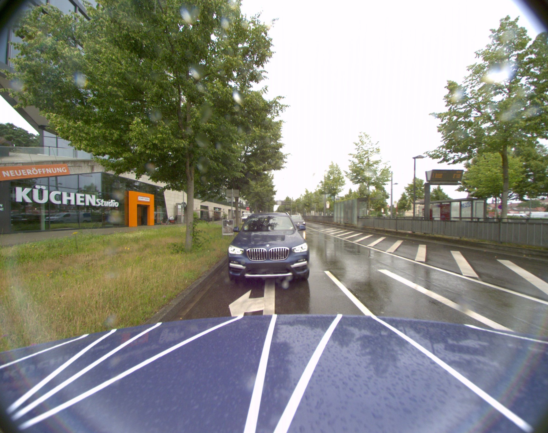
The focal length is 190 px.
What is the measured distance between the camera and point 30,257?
5.77 metres

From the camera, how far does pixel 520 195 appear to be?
83.3ft

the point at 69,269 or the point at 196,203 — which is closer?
the point at 69,269

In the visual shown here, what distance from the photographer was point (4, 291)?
3.58 meters

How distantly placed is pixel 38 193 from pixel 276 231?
59.1 ft

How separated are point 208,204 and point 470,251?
4709 cm

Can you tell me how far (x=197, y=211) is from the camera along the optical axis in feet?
134

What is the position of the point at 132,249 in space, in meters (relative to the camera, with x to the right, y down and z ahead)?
(-5.80, 1.25, 7.85)

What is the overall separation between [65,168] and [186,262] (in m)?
17.3

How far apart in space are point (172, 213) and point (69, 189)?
15.4m

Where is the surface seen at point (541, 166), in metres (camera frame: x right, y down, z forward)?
(31.59, -6.12, 22.82)

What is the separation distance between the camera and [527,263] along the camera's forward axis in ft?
18.4

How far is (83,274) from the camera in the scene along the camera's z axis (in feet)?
15.1

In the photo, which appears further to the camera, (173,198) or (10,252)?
(173,198)

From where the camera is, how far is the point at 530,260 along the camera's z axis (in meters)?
5.86

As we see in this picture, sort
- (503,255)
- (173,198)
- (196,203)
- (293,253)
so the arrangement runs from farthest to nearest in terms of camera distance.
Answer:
(196,203) → (173,198) → (503,255) → (293,253)

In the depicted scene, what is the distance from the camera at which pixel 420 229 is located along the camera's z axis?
1066cm

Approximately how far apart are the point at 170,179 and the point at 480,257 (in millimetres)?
11461

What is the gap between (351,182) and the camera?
1661 cm

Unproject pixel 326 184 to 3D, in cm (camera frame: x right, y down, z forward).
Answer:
(728, -485, 2731)

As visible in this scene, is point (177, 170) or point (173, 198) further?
point (173, 198)

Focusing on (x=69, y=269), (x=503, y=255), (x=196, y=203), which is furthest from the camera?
(x=196, y=203)

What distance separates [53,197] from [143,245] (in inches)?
479
